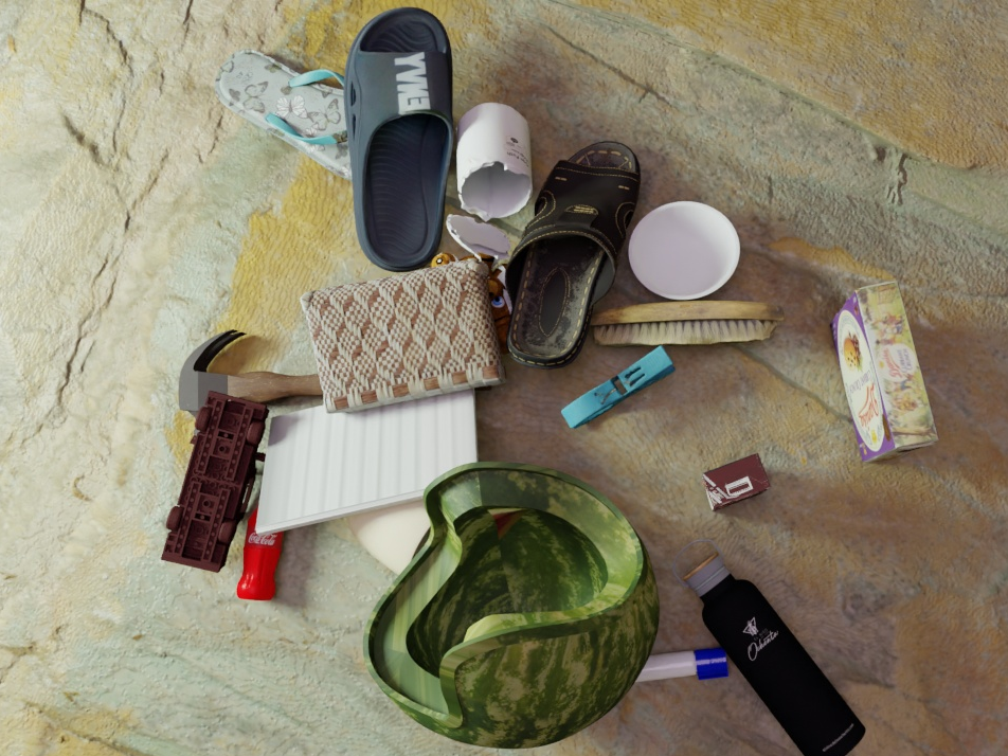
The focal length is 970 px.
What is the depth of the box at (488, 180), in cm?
97.1
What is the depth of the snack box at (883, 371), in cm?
90.2
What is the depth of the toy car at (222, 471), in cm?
96.8
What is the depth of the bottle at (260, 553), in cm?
97.9
